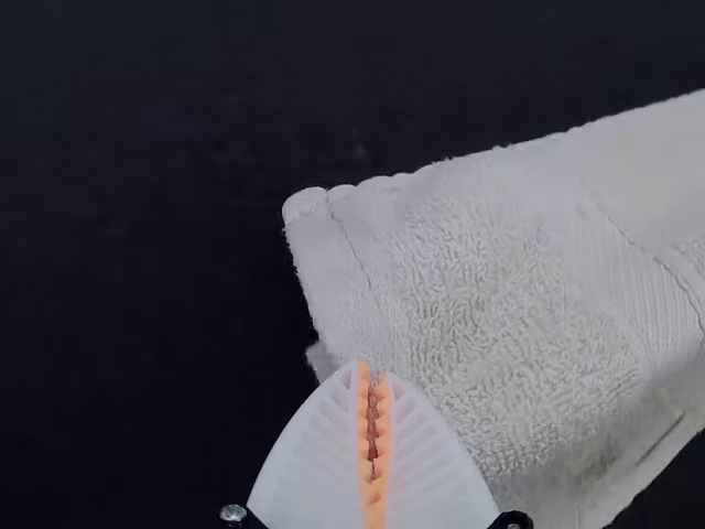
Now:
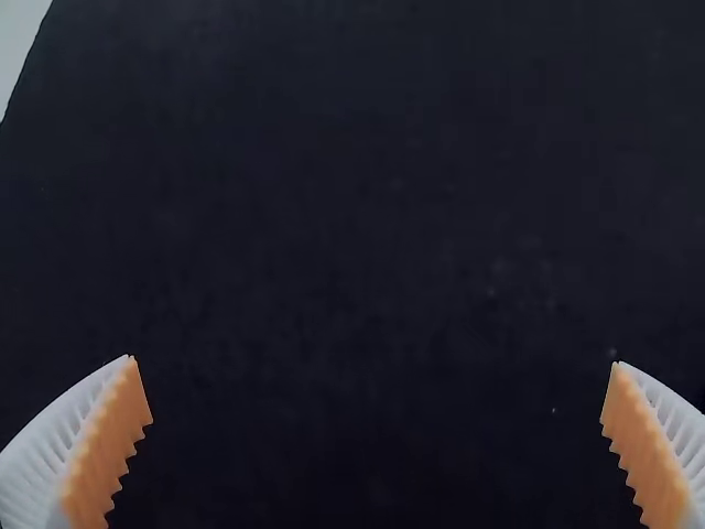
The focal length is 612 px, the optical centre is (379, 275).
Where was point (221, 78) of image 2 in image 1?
out of view
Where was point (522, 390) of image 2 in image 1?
[244, 204]
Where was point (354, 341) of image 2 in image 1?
[68, 190]
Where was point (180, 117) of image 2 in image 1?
out of view
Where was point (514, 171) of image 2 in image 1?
out of view
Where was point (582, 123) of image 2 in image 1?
out of view
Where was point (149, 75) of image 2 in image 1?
out of view
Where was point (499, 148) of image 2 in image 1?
out of view
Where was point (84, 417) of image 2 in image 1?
on the gripper
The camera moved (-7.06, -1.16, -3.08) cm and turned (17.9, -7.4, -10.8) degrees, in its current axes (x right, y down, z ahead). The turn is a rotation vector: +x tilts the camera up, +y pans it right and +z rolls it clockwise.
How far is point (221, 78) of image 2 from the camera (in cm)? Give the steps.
In image 1: out of view, so can't triangulate
Depth: about 31.8 cm
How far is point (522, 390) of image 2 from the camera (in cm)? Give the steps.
In image 1: (244, 204)
Lens distortion: small
With the camera's turn undone = (244, 204) rotated by (-17.9, 7.4, 10.8) degrees = (322, 379)
Disparity in x = 322 - 522 = -200 px
Pixels from centre = 322 - 379 = -57 px
Depth = (focal length * move right - pixels from centre * move ahead) / disparity = (612 * (-7.06) - (-57) * (-3.08)) / (-200) = (-4320.72 - 175.56) / (-200) = -4496.28 / (-200) = 22.5 cm
